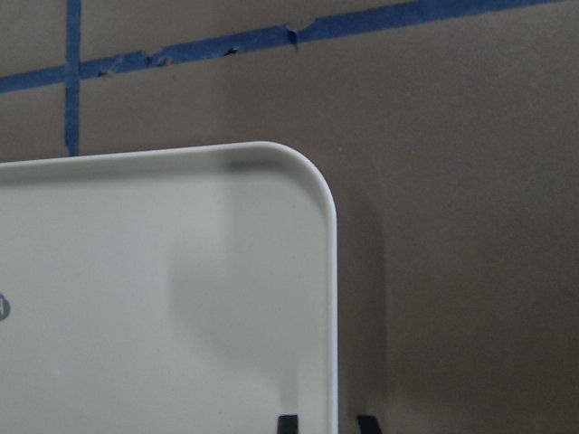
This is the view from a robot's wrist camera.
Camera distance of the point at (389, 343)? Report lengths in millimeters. 167 mm
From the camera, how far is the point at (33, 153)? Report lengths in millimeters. 238 mm
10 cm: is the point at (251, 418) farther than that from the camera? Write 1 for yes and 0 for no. 1
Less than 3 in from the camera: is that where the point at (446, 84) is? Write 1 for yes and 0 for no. 0
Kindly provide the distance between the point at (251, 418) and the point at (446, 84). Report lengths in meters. 0.161 m
